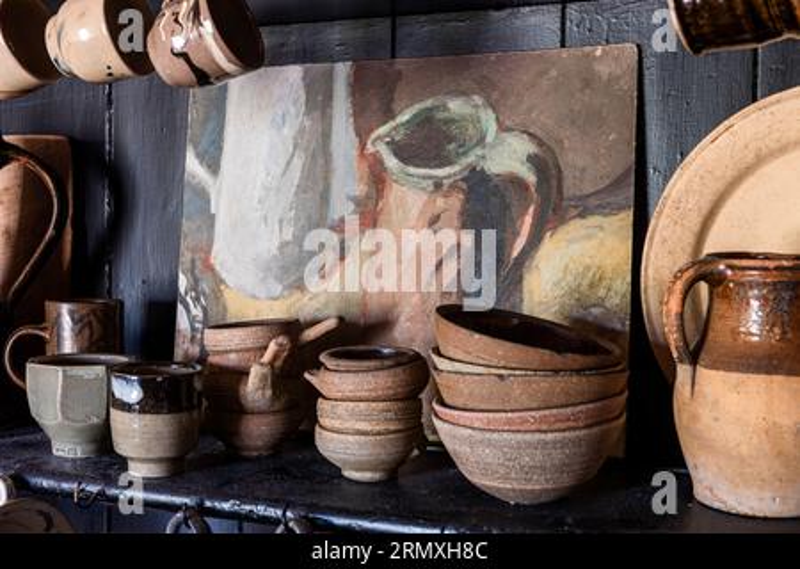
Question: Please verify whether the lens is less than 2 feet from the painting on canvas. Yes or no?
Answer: No.

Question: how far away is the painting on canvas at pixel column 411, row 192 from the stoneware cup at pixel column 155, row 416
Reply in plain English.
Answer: Measured point to point, the stoneware cup at pixel column 155, row 416 and the painting on canvas at pixel column 411, row 192 are 1.1 feet apart.

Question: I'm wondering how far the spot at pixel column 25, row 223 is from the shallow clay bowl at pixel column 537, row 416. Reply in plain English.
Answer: The distance from the shallow clay bowl at pixel column 537, row 416 to the spot at pixel column 25, row 223 is 2.1 feet.

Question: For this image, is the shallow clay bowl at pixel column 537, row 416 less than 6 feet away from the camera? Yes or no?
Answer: Yes.

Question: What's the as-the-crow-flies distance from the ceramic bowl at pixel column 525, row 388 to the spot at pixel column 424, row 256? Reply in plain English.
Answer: distance from the ceramic bowl at pixel column 525, row 388 to the spot at pixel column 424, row 256 is roughly 0.9 feet

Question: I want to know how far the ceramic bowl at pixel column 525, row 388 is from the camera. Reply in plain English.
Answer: The image puts the ceramic bowl at pixel column 525, row 388 at a depth of 3.8 feet.

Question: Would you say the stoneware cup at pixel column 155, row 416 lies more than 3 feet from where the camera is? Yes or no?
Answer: Yes.

